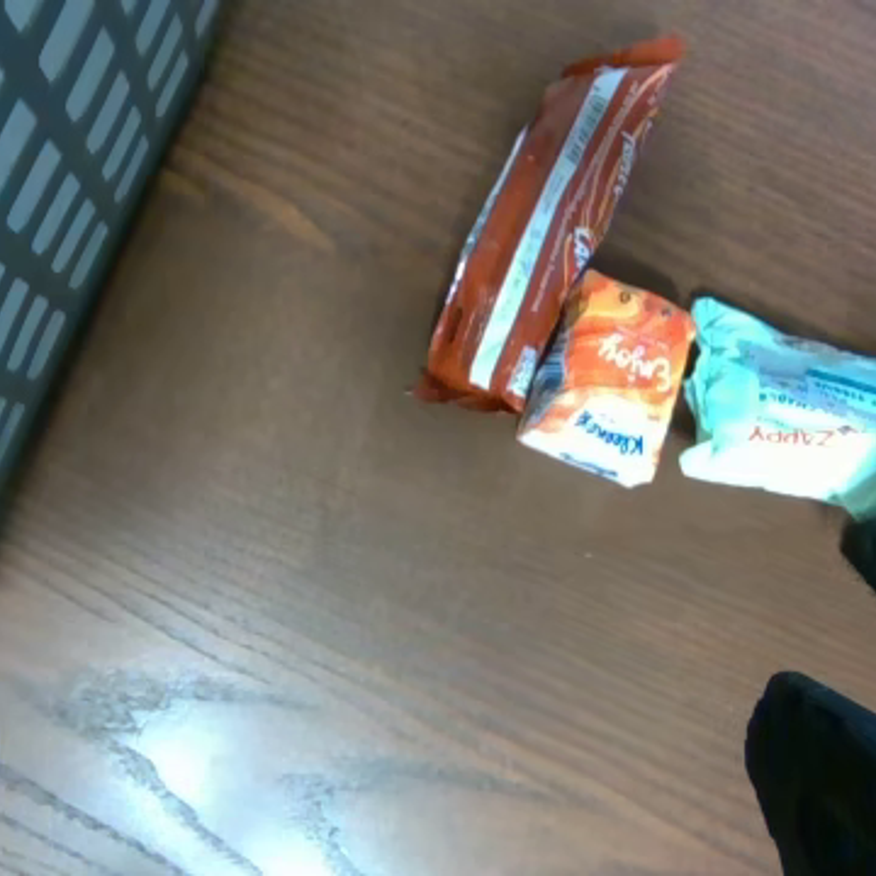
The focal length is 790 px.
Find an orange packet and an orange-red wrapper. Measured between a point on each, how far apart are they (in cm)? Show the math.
Orange packet: at (611, 373), depth ≈ 30.5 cm
Orange-red wrapper: at (541, 222), depth ≈ 31.2 cm
Difference in the image plane ≈ 6.5 cm
Depth difference = 31.2 − 30.5 = 0.7 cm
Total distance = √(difference in the image plane² + depth difference²) = √(6.5² + 0.7²) = 6.5 cm
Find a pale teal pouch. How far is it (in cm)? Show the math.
Location: (828, 424)
Edge pixels: (801, 496), (836, 349)
Apparent span = √((836 − 801)² + (496 − 349)²) = 151 px
Actual span ≈ 6.0 cm
Depth = focal length × actual span ÷ apparent span = 790 × 6.0 ÷ 151 = 31.4 cm
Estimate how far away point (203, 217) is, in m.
0.344
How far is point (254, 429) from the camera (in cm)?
33.6
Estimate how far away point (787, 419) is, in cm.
30.2
